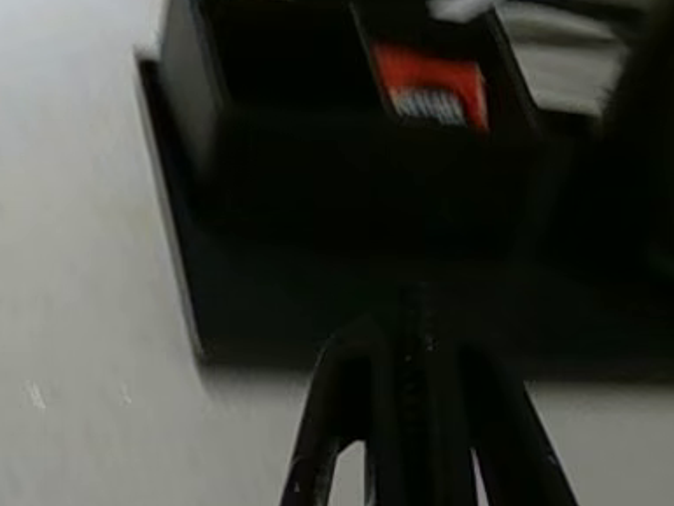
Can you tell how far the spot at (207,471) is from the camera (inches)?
Approx. 15.3 in
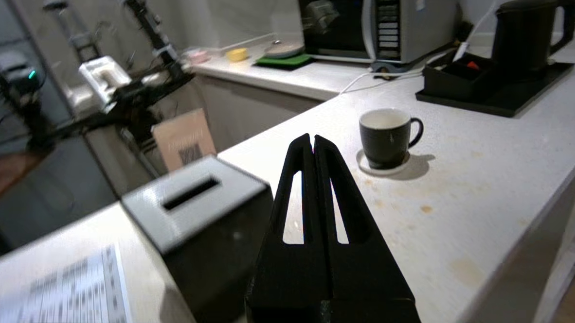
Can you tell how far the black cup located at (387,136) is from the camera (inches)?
Approx. 21.5 in
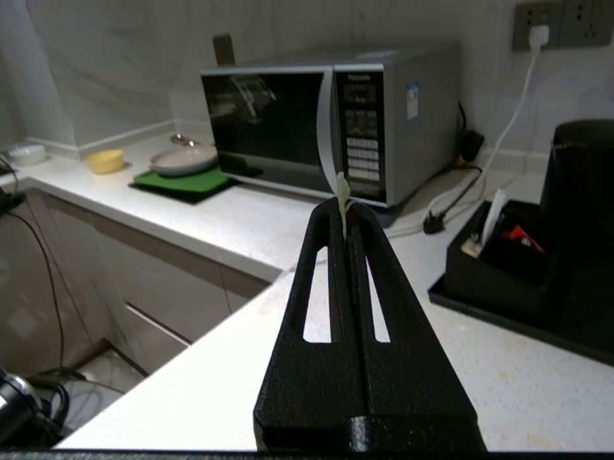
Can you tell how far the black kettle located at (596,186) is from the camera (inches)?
Approx. 22.6 in
